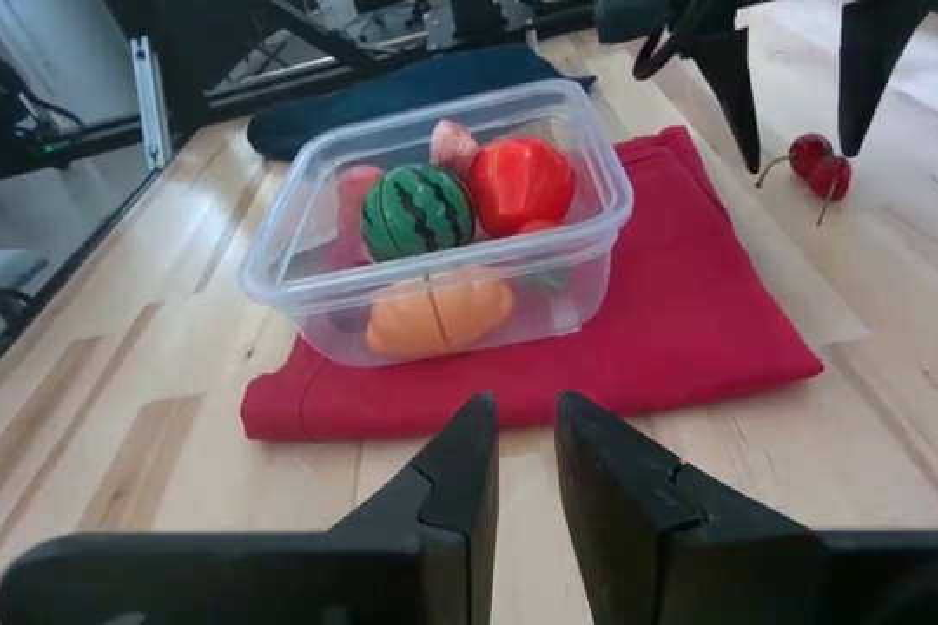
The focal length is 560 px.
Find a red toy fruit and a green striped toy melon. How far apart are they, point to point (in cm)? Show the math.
Red toy fruit: pixel (812, 148), depth ~ 31.7 cm
Green striped toy melon: pixel (419, 216), depth ~ 28.2 cm
Offset across the image ~ 22.4 cm
Depth offset = 31.7 - 28.2 = 3.5 cm
Straight-line distance = sqrt(offset across the image**2 + depth offset**2) = sqrt(22.4**2 + 3.5**2) = 22.7 cm
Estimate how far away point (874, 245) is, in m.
0.271
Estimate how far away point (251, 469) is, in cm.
25.4
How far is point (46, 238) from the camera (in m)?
0.515
